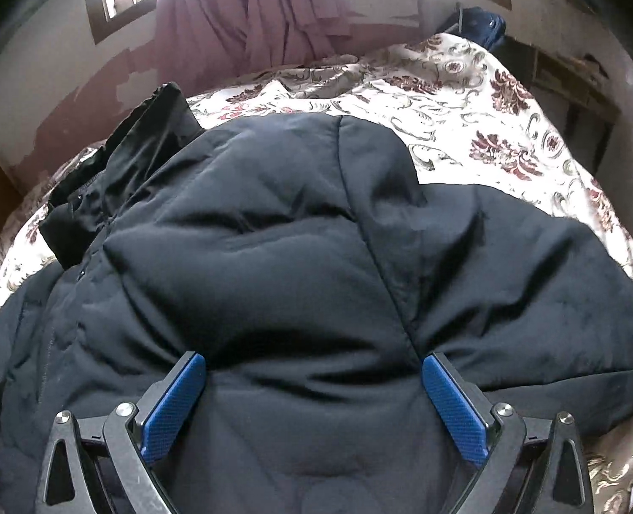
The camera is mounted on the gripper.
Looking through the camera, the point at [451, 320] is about 12 centimetres away.
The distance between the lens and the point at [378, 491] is 7 centimetres.
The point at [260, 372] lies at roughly 11 centimetres from the camera.
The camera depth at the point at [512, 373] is 10 centimetres.
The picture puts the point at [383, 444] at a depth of 8 centimetres.
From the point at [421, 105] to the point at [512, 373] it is 56 centimetres.
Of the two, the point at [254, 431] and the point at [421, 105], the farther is the point at [421, 105].
